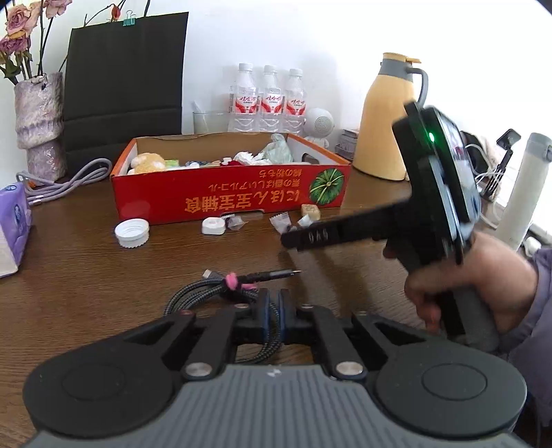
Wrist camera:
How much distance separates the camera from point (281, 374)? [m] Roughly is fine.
Close to 0.06 metres.
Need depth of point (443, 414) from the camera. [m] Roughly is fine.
0.04 metres from the camera.
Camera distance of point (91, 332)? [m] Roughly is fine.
Maybe 0.16 metres.
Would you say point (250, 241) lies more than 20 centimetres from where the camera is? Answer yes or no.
Yes
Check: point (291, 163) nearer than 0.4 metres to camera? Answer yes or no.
No
